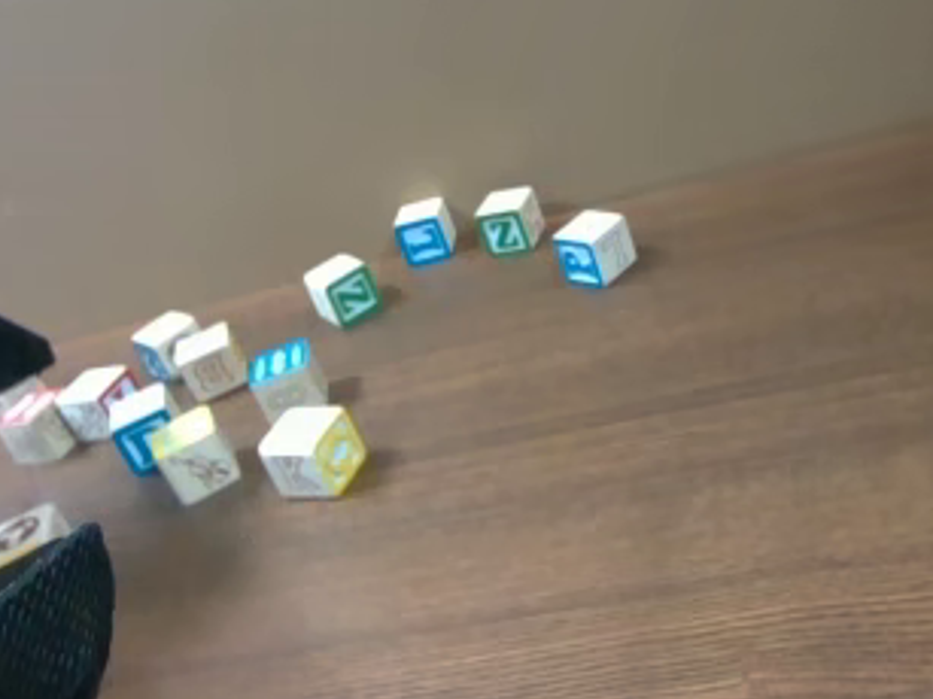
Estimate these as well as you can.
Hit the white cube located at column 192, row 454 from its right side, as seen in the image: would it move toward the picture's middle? no
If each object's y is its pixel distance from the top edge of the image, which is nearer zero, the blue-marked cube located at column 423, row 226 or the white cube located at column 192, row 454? the blue-marked cube
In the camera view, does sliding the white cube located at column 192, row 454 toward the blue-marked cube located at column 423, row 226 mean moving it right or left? right
